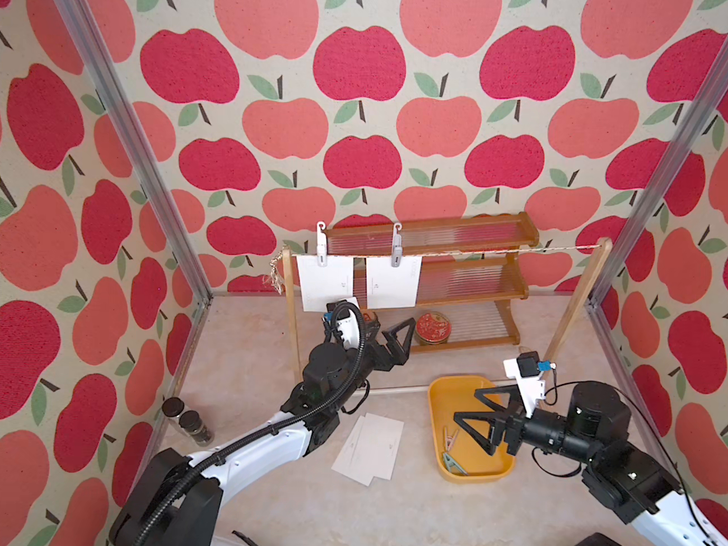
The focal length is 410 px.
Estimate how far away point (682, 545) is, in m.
0.471
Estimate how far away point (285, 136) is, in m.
0.925
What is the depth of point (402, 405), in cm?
100.8
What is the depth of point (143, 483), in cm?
45.5
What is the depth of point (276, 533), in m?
0.818
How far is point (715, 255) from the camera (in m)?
0.824
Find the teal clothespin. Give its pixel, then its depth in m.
(449, 462), 0.887 m
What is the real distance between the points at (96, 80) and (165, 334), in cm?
56.2
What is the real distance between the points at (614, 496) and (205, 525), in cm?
48.7
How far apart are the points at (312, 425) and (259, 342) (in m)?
0.568
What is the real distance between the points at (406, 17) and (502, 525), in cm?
100.3
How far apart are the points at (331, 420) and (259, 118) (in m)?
0.678
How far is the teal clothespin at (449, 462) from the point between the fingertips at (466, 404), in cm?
26.0
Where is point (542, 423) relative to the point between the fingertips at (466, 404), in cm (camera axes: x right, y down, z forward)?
9.4, 1.4, -8.3
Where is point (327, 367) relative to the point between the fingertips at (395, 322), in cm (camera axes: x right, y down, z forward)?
-10.7, 7.0, -17.6
